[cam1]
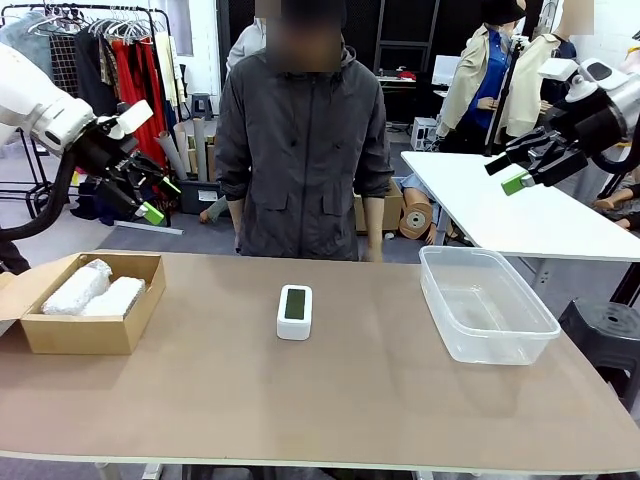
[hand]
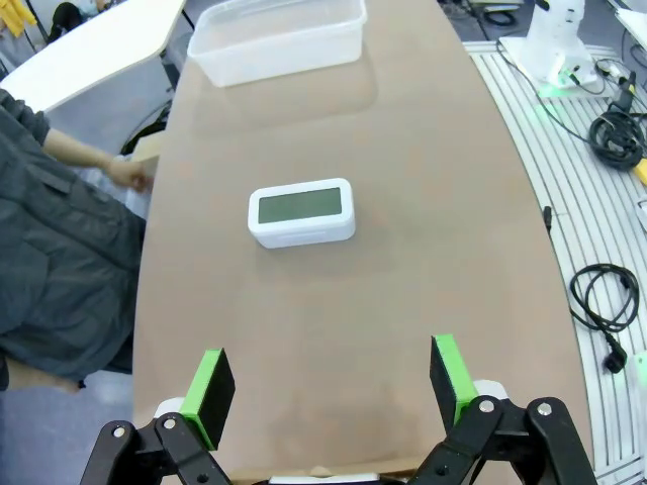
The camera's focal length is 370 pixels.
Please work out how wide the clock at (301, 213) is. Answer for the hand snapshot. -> Around 8.0 centimeters across.
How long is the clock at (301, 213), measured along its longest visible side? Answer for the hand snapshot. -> 13.6 centimeters end to end.
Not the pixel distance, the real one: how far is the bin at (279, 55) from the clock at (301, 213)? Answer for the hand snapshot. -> About 32.9 centimeters, straight-line.
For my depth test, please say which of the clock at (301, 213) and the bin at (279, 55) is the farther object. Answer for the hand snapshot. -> The bin lies farther out.
